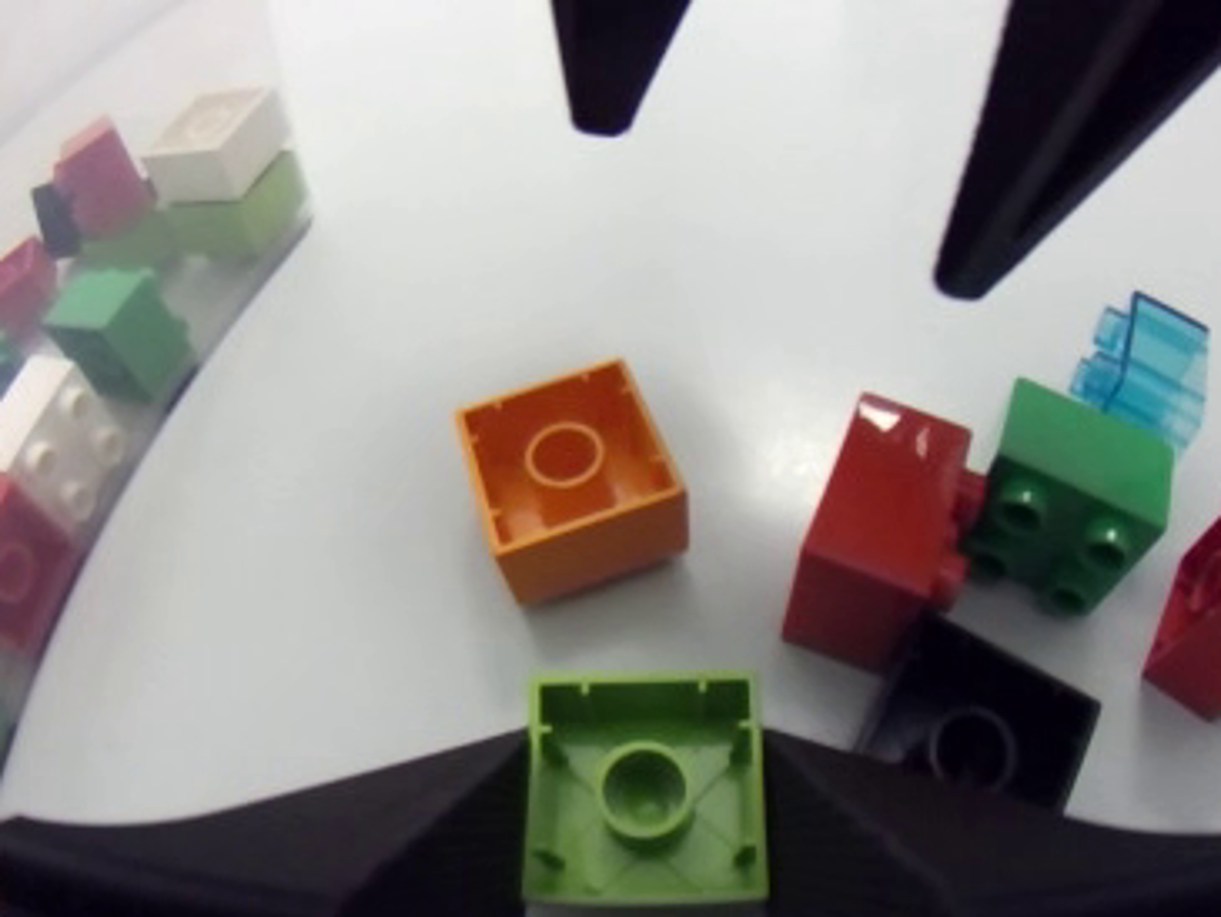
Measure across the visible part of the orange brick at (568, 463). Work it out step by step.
Actual span: about 3.6 cm
Opposite edges: (543, 383), (605, 577)
Span in pixels = sqrt((605 - 543)^2 + (577 - 383)^2) = 204 px
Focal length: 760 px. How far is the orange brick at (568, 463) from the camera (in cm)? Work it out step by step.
Distance = focal length * actual span / span in pixels = 760 * 3.6 / 204 = 13.4 cm
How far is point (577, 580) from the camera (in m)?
0.126
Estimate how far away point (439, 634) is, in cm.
13.3
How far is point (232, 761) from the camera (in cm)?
12.2
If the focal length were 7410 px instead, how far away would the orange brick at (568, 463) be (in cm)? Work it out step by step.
Distance = focal length * actual span / span in pixels = 7410 * 3.6 / 204 = 130.8 cm
